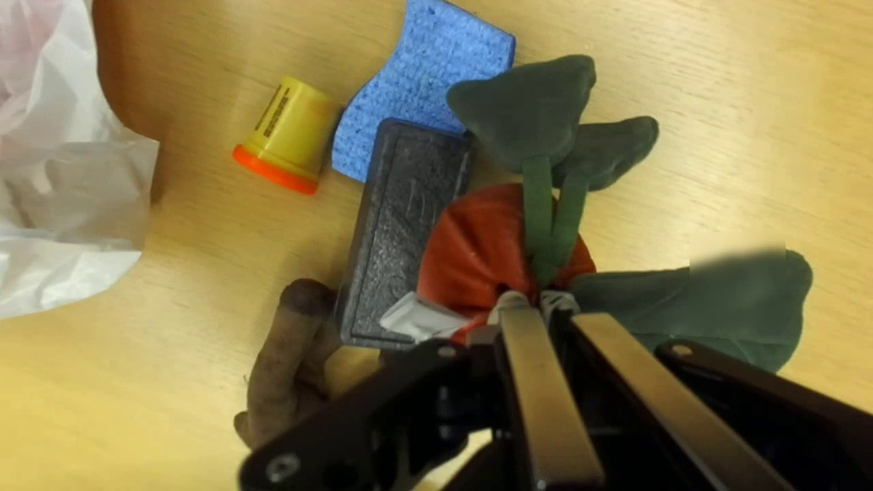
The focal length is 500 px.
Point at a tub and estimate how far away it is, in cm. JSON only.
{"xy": [296, 129], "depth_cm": 27.9}
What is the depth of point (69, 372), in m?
0.388
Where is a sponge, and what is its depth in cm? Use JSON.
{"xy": [422, 74], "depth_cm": 26.3}
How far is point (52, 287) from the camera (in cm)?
25.6
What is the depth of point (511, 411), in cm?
9.3
